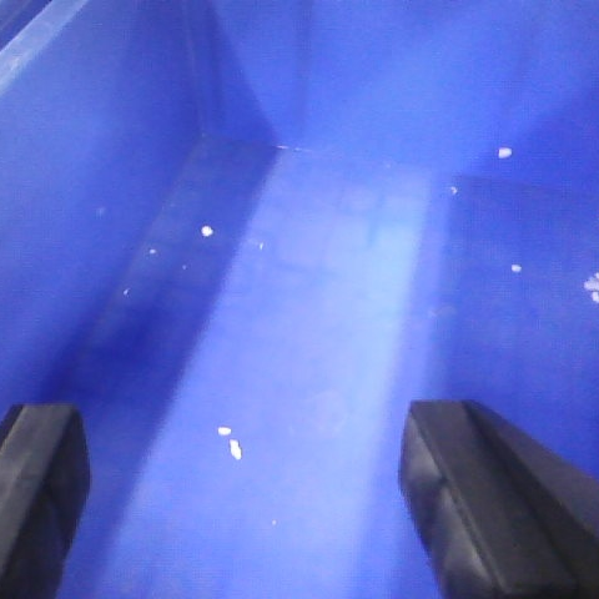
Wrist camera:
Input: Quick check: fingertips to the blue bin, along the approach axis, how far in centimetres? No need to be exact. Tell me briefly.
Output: 31 cm ahead.
